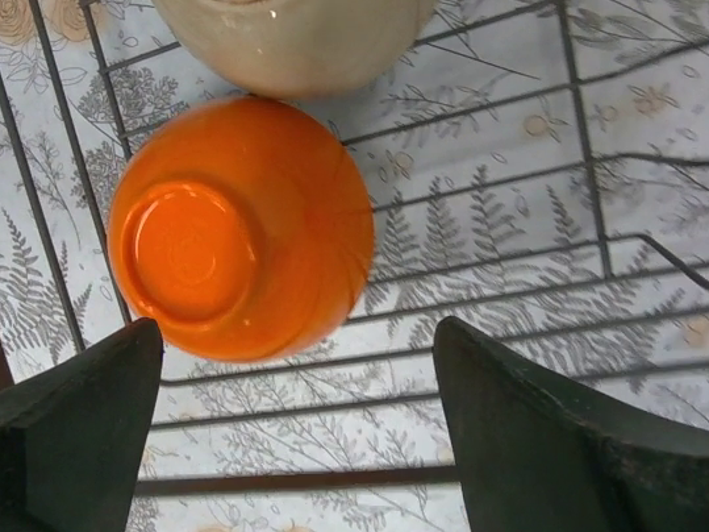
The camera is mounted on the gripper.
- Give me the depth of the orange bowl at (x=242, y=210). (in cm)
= 19.6
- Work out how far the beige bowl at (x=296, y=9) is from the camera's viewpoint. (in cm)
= 17.1
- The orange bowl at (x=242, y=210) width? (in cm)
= 10.4
